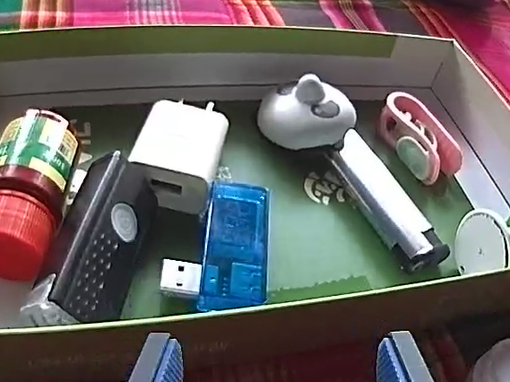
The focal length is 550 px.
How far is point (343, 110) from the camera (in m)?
0.238
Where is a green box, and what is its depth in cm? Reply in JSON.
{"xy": [109, 82], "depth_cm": 24.3}
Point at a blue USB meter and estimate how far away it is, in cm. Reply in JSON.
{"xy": [234, 221], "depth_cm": 19.2}
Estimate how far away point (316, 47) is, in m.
0.263
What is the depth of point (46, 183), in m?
0.167
